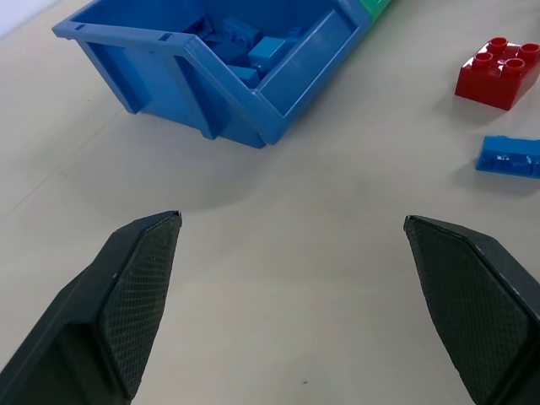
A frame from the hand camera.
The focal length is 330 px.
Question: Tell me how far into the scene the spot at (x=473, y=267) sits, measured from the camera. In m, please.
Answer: 0.069

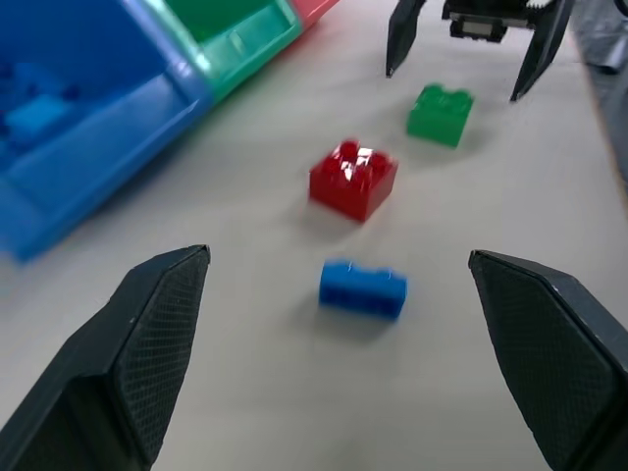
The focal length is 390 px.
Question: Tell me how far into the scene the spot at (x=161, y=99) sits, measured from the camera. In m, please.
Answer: 0.180

